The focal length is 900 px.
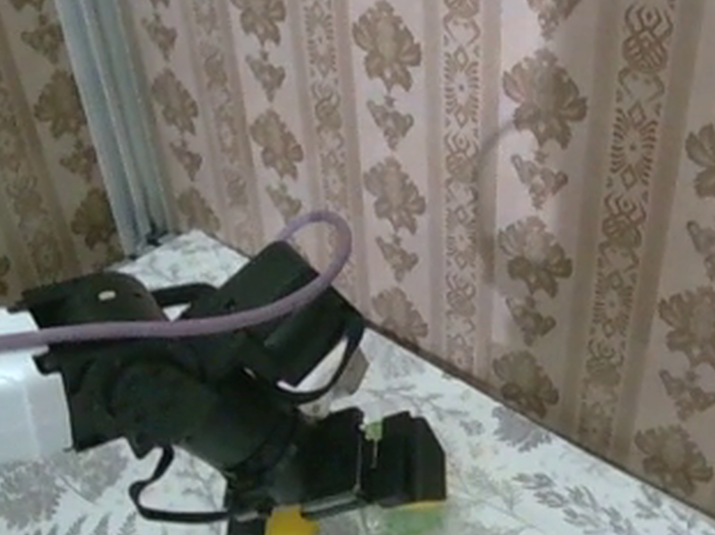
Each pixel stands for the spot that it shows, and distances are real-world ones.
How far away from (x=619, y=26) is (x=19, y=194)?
0.648 m

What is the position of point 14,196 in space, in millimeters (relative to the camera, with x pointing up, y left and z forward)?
(71, 333, 945)

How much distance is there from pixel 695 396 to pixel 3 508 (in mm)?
536

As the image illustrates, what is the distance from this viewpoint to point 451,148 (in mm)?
689

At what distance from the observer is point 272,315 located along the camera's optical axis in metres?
0.482

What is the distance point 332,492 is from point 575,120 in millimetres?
288

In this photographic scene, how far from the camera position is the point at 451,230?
73.6cm

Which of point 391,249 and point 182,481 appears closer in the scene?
point 182,481

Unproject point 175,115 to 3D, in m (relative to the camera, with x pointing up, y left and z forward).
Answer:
(0.153, 0.178, 0.938)

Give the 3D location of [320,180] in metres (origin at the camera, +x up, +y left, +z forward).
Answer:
(0.079, 0.031, 0.826)

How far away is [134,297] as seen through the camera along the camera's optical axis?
47.4 cm

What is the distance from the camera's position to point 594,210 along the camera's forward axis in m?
0.619

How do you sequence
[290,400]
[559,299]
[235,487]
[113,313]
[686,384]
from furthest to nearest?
[559,299]
[686,384]
[235,487]
[290,400]
[113,313]

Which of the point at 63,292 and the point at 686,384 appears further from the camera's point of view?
the point at 686,384

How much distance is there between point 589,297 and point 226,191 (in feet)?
1.396

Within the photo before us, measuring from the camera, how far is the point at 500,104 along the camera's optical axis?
633 mm

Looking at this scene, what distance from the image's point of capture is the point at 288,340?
498mm

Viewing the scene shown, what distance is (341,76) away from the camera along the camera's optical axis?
0.735m

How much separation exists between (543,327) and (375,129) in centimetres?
21.1

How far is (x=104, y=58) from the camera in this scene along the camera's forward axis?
924 mm

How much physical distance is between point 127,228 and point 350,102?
40.1cm

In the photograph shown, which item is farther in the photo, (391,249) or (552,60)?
(391,249)

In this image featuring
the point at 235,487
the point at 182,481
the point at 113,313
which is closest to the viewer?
the point at 113,313
